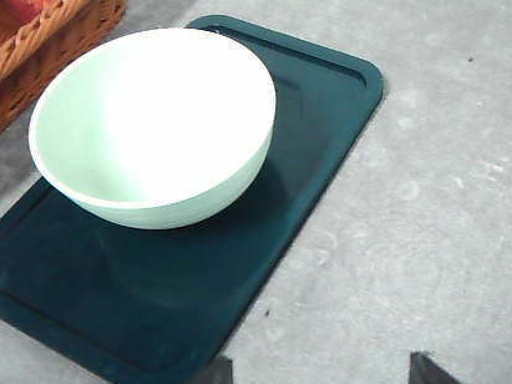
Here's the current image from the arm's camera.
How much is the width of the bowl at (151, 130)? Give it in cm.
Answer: 13 centimetres
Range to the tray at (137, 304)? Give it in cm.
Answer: 31 centimetres
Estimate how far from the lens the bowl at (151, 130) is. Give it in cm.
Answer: 36 centimetres
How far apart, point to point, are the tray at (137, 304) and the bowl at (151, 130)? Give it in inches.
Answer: 5 inches
